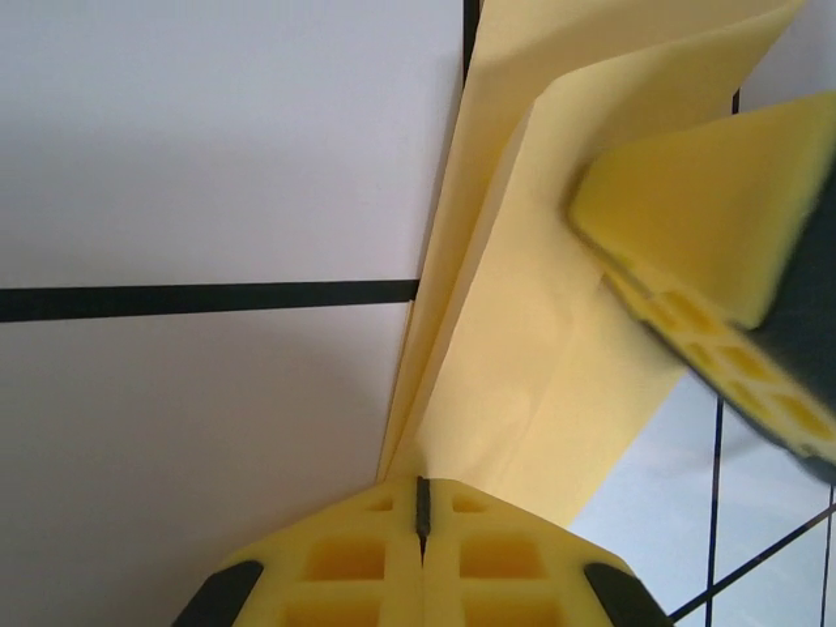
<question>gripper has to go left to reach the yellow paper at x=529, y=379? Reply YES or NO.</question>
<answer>NO.</answer>
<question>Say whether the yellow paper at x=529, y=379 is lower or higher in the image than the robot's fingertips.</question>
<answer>Higher.</answer>
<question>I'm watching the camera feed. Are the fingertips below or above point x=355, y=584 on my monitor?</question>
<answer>Above.</answer>
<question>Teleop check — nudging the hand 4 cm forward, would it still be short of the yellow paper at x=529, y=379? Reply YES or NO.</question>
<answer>NO.</answer>
